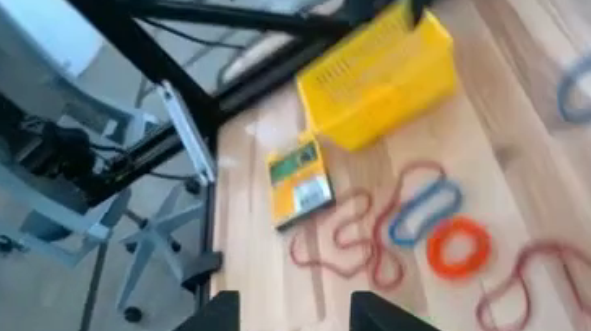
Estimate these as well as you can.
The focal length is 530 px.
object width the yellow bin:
15.8 cm.
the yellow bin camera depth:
58.9 cm.
